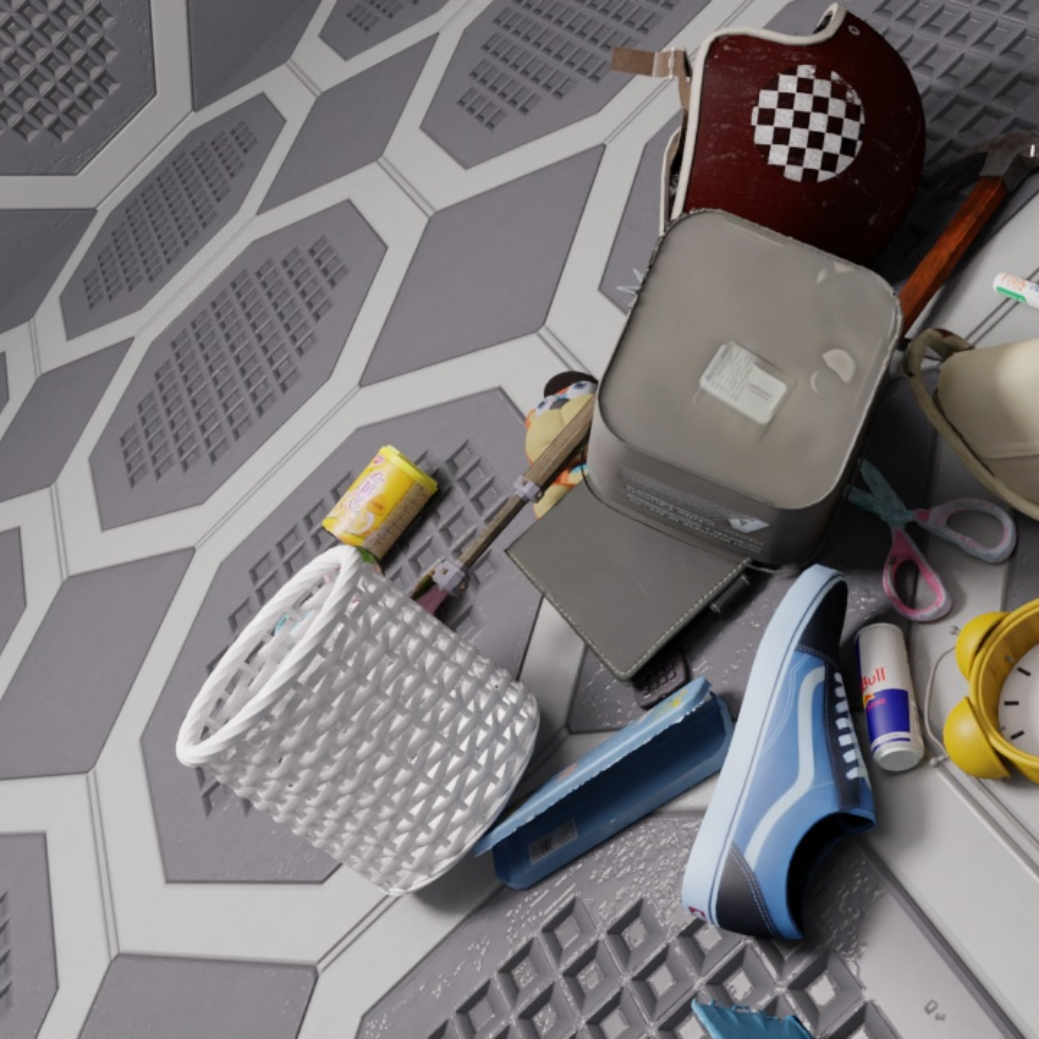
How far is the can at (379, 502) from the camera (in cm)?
129.3
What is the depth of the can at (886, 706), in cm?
84.1
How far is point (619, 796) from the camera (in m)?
0.90
